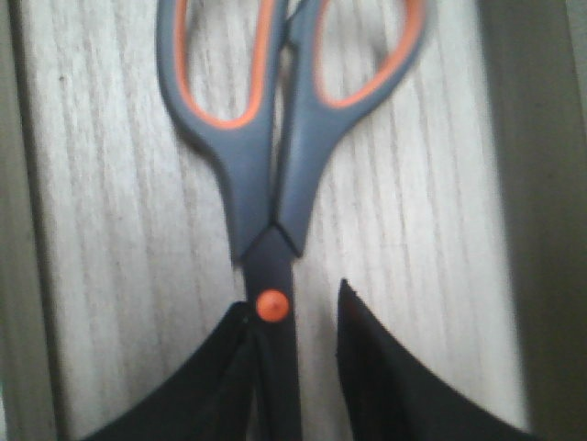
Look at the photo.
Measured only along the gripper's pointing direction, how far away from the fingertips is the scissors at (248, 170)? 4.3 centimetres
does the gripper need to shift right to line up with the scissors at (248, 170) no
